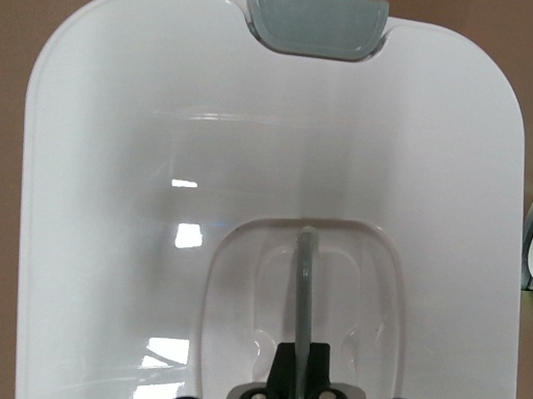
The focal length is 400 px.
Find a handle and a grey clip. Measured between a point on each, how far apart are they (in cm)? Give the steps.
Handle: at (303, 273), depth ≈ 17.1 cm
Grey clip: at (318, 20), depth ≈ 16.5 cm
Difference in the image plane ≈ 10.5 cm
Depth difference = 17.1 - 16.5 = 0.6 cm
Straight-line distance = √(difference in the image plane² + depth difference²) = √(10.5² + 0.6²) = 10.5 cm
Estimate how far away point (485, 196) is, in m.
0.191
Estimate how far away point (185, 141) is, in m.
0.172
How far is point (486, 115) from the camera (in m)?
0.183
